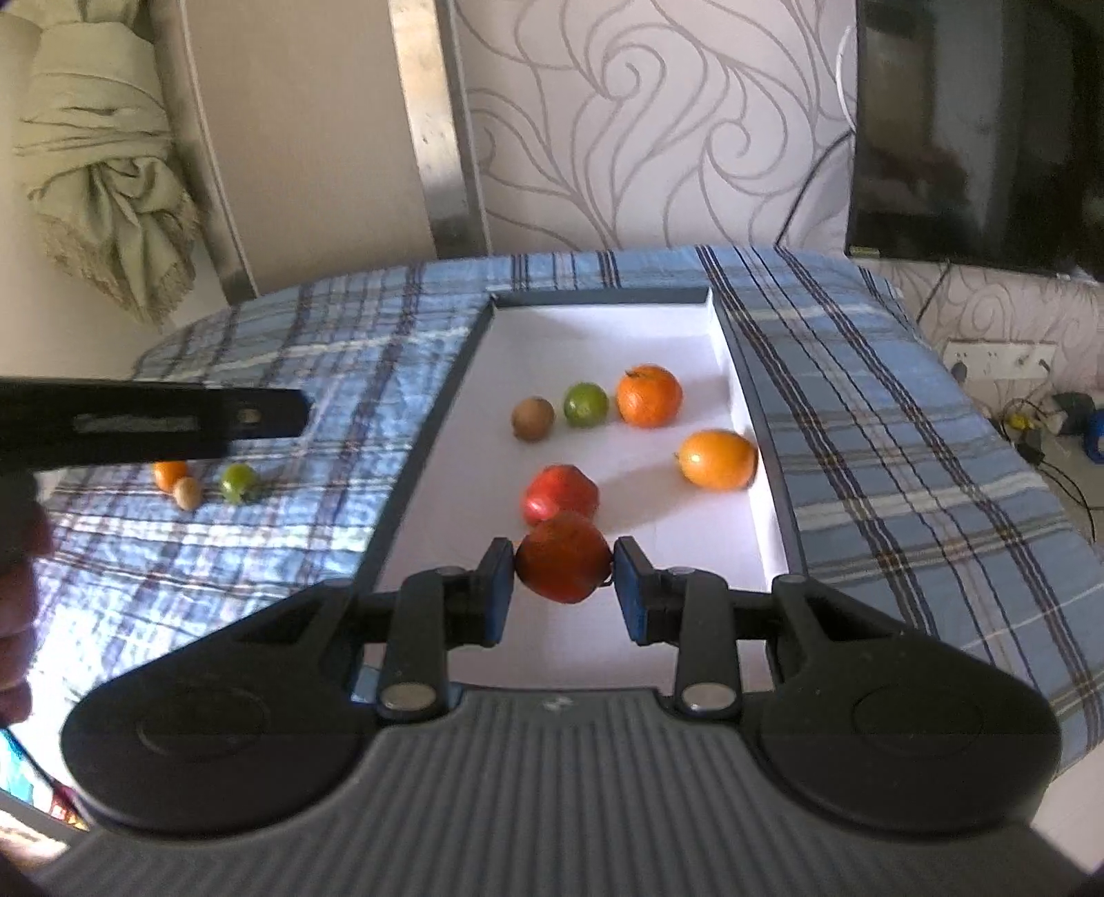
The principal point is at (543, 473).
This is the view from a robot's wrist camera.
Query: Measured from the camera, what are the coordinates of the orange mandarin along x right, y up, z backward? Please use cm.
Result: (4.8, 1.6, -28.2)
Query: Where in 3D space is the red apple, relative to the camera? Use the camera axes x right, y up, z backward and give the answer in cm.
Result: (0.0, -3.0, -22.5)
